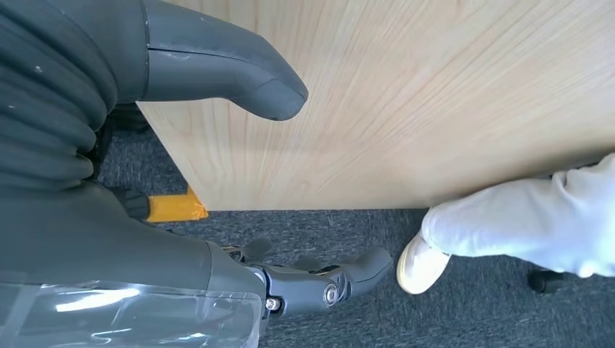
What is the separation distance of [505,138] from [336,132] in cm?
18.5

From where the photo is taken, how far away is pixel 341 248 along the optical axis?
737mm

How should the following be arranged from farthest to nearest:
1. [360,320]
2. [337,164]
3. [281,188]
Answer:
[360,320] > [281,188] > [337,164]

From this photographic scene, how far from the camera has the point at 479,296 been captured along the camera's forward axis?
2.541 feet

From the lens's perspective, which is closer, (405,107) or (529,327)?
(405,107)

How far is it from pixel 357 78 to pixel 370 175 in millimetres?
261

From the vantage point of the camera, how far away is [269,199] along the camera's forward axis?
60.7cm

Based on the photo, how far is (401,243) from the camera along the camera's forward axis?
2.519 ft

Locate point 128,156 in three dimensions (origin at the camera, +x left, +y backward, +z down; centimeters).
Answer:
(39.8, -69.1, -4.9)

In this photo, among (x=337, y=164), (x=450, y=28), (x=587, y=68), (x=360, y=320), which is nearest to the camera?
(x=450, y=28)

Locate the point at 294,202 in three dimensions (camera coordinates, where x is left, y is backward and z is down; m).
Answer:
(0.024, -0.640, 0.050)

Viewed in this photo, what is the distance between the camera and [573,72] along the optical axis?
0.213m

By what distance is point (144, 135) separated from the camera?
70.7cm

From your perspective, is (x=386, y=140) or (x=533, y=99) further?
(x=386, y=140)

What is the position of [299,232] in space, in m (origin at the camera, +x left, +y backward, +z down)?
(0.015, -0.728, 0.126)

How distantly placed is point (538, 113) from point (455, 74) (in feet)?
0.400

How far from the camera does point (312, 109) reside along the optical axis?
0.251 meters

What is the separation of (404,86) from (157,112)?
0.190m

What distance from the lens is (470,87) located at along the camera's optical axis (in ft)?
0.745

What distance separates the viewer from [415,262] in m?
0.710

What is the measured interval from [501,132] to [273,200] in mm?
413

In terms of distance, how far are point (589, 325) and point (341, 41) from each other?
1.071 metres

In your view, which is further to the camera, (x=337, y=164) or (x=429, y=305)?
(x=429, y=305)
